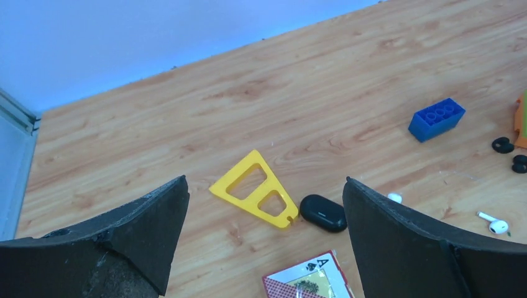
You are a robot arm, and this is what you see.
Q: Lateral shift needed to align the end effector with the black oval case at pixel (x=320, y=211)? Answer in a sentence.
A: The left/right displacement of the black oval case at pixel (x=320, y=211) relative to the tool tip is 6.9 cm to the right.
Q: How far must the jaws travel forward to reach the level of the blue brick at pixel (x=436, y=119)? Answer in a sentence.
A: For the fingertips to be even with the blue brick at pixel (x=436, y=119), the arm must advance 20.4 cm.
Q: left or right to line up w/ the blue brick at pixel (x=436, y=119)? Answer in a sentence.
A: With the gripper as reference, the blue brick at pixel (x=436, y=119) sits to the right.
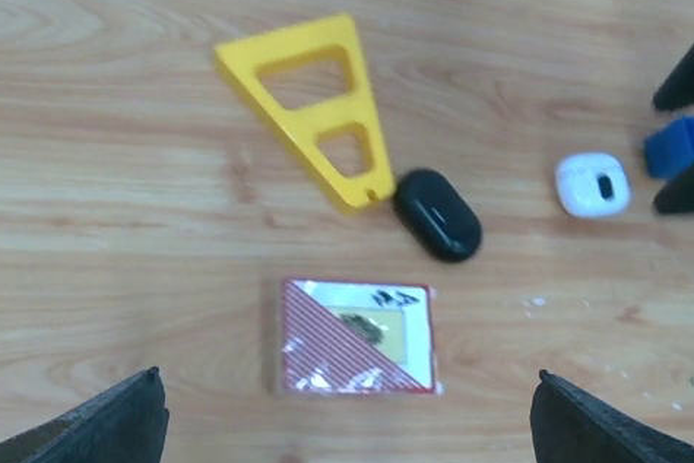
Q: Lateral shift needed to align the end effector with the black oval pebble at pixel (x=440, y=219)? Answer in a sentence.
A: The left/right displacement of the black oval pebble at pixel (x=440, y=219) relative to the tool tip is 5.3 cm to the right.
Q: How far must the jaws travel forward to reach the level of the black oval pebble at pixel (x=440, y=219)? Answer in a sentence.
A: For the fingertips to be even with the black oval pebble at pixel (x=440, y=219), the arm must advance 20.7 cm.
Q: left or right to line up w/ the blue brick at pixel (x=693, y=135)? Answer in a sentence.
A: With the gripper as reference, the blue brick at pixel (x=693, y=135) sits to the right.
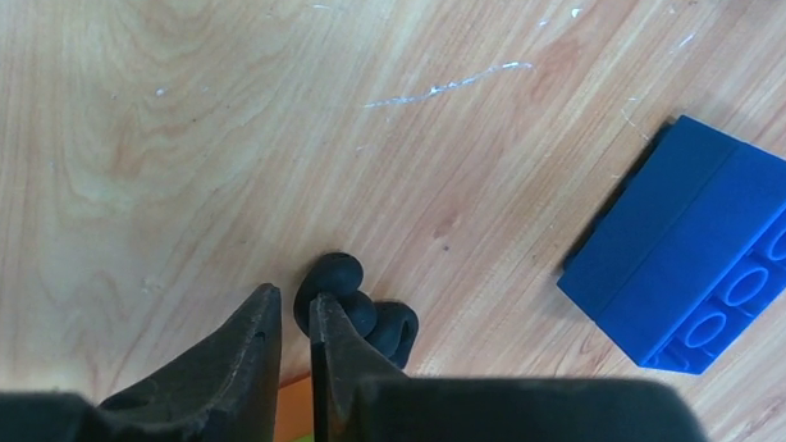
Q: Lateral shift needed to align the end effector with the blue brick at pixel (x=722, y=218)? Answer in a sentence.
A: The left/right displacement of the blue brick at pixel (x=722, y=218) relative to the tool tip is 11.2 cm to the right.
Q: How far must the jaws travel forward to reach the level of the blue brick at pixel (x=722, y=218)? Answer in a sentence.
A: For the fingertips to be even with the blue brick at pixel (x=722, y=218), the arm must advance 1.3 cm.
